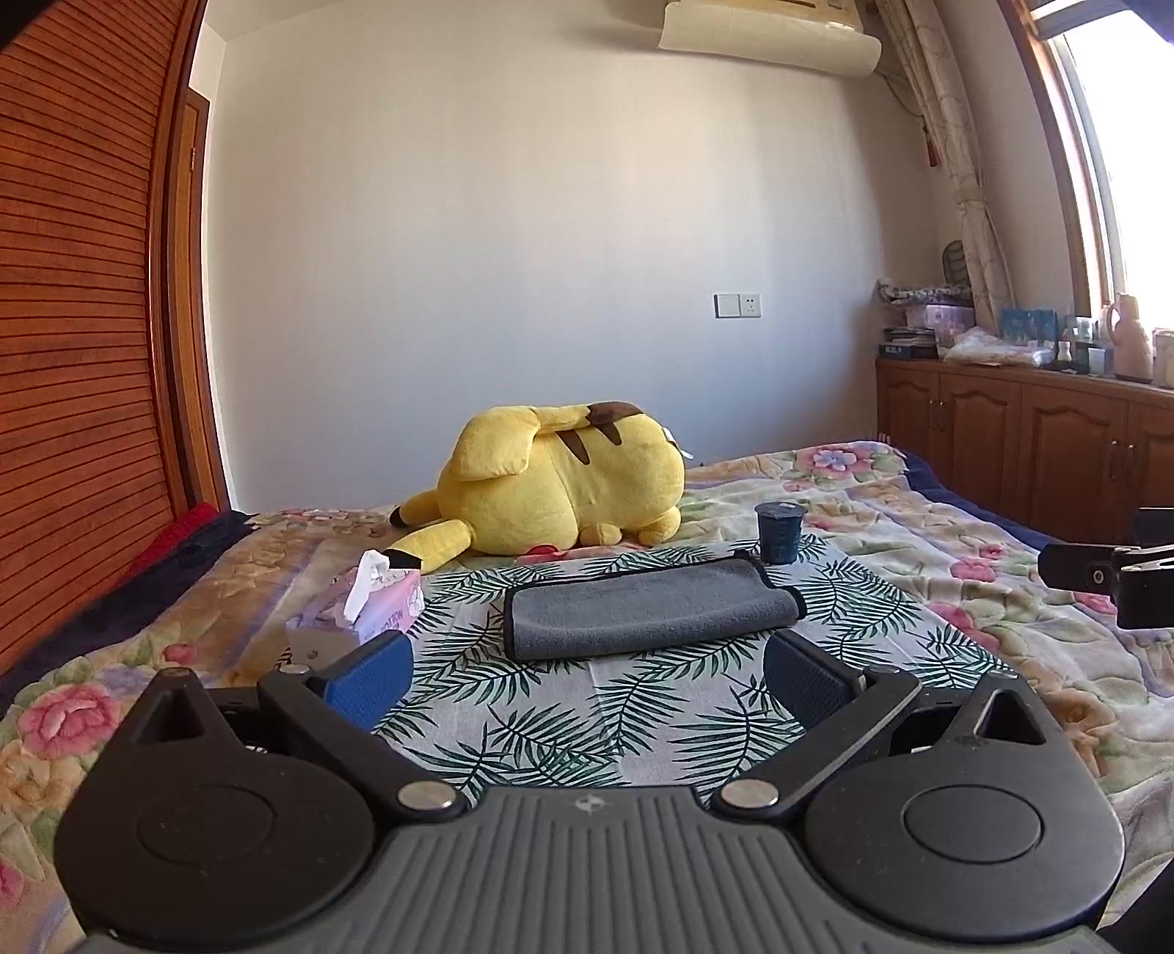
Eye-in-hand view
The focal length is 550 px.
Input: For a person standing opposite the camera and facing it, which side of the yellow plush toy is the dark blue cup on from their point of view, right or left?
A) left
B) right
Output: A
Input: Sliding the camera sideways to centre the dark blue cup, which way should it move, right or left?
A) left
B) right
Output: B
